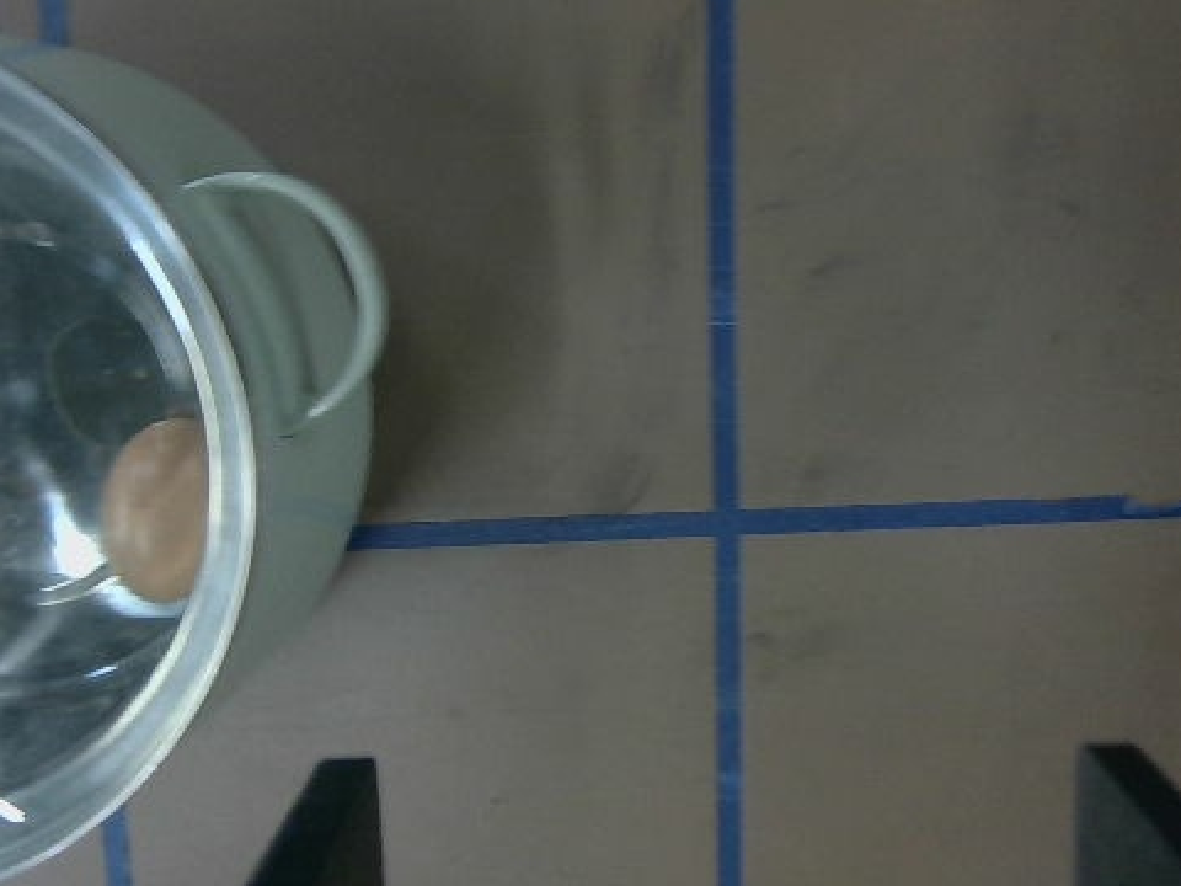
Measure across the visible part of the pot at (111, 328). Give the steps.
Actual span: about 20.8 cm
Opposite edges: (113, 62), (113, 808)
Apparent span = 808 - 62 = 746 px
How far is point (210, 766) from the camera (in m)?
0.444
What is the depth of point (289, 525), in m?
0.316
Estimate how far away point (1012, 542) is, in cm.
43.2
